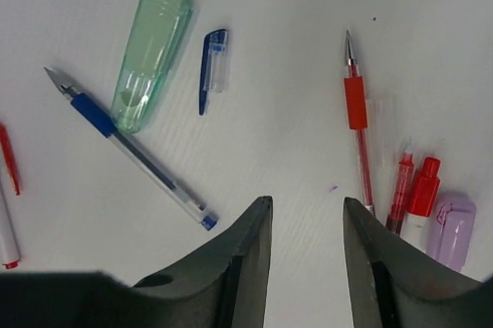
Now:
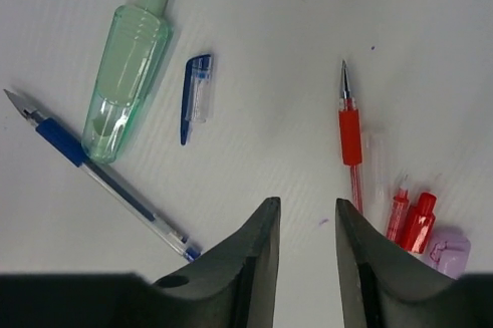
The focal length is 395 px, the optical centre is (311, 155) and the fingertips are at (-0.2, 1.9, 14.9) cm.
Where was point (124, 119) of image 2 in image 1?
[148, 92]
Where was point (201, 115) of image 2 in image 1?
[217, 87]
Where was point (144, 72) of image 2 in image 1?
[167, 47]
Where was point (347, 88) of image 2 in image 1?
[351, 56]
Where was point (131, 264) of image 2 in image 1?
[153, 232]
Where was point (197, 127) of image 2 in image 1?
[214, 98]
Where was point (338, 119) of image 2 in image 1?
[344, 86]
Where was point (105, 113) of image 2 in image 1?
[132, 85]
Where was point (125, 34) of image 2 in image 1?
[150, 11]
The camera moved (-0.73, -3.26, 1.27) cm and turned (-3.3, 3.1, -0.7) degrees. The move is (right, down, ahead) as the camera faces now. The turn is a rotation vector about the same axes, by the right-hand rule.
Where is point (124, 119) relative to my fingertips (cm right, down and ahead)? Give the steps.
Match in image 1: (148, 92)
Lens distortion: small
Corrected for the turn = (148, 92) rotated by (3.3, -3.1, 0.7) degrees = (121, 64)
Shift in y = 64 - 119 = -55 px
Pixels from centre = 64 - 155 = -91 px
Depth = (focal length * move down - pixels from centre * move ahead) / shift = (395 * (-3.26) - (-91) * 1.27) / (-55) = (-1287.7 - (-115.57)) / (-55) = -1172.13 / (-55) = 21.3 cm
Right of the camera = (x - centre x) * depth / focal length = (124 - 311) * 21.3 / 395 = -10.1 cm
Down from the camera = (y - centre y) * depth / focal length = (119 - 155) * 21.3 / 395 = -1.9 cm
Offset = (right, down, depth) - fingertips = (-10.1, -1.9, 21.3) - (-0.2, 1.9, 14.9) = (-9.9, -3.8, 6.4) cm
Between the fingers? no
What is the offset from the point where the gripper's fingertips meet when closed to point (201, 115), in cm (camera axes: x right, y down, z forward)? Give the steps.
Match in image 1: (217, 87)
Lens distortion: small
Corrected for the turn = (217, 87) rotated by (3.3, -3.1, 0.7) degrees = (194, 61)
Shift in y = 61 - 115 = -54 px
Pixels from centre = 61 - 155 = -94 px
Depth = (focal length * move down - pixels from centre * move ahead) / shift = (395 * (-3.26) - (-94) * 1.27) / (-54) = (-1287.7 - (-119.38)) / (-54) = -1168.32 / (-54) = 21.6 cm
Right of the camera = (x - centre x) * depth / focal length = (201 - 311) * 21.6 / 395 = -6.0 cm
Down from the camera = (y - centre y) * depth / focal length = (115 - 155) * 21.6 / 395 = -2.2 cm
Offset = (right, down, depth) - fingertips = (-6.0, -2.2, 21.6) - (-0.2, 1.9, 14.9) = (-5.8, -4.1, 6.7) cm
Between the fingers? no
